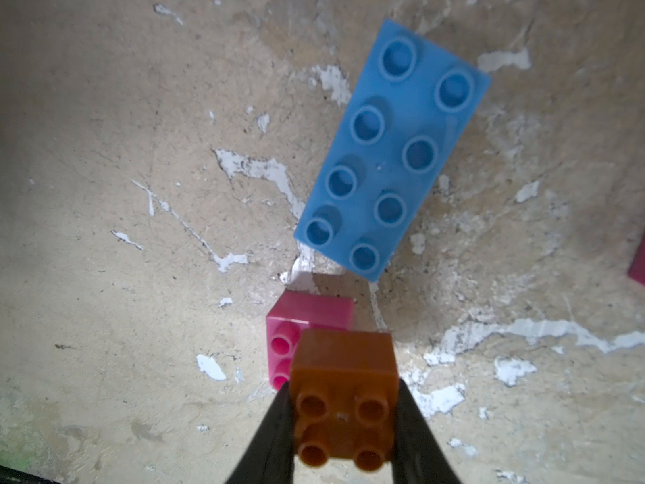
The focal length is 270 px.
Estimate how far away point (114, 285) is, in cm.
13.6
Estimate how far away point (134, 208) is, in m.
0.121
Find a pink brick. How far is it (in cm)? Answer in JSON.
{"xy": [309, 312], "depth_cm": 10.8}
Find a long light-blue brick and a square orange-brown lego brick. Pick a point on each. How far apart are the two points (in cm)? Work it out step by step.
Long light-blue brick: pixel (389, 151), depth: about 7.9 cm
Square orange-brown lego brick: pixel (345, 378), depth: about 7.8 cm
Offset in the image plane: about 6.2 cm
Depth offset = 7.9 - 7.8 = 0.1 cm
Straight-line distance = sqrt(offset in the image plane^2 + depth offset^2) = sqrt(6.2^2 + 0.1^2) = 6.2 cm
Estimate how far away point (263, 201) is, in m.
0.110
